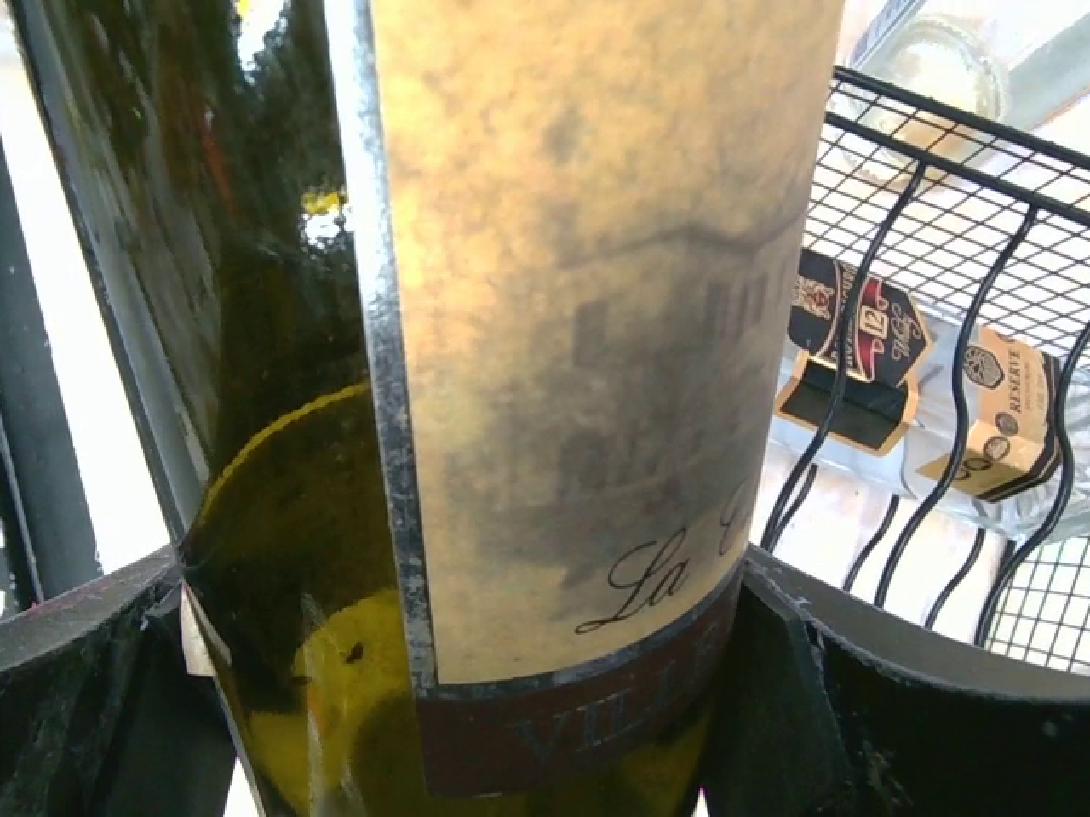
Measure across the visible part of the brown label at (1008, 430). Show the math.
True size ≈ 6.3 cm
Edge pixels: (1003, 499), (1016, 343)
Size in the image = √((1016 - 1003)² + (499 - 343)²) = 157 px
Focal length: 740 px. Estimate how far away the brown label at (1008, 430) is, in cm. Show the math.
Depth = focal length × true size / size in the image = 740 × 6.3 / 157 = 29.7 cm
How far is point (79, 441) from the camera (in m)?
0.355
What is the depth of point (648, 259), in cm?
5.6
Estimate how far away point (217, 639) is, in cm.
8.3
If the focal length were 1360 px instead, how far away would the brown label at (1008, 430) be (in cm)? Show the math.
Depth = focal length × true size / size in the image = 1360 × 6.3 / 157 = 54.6 cm
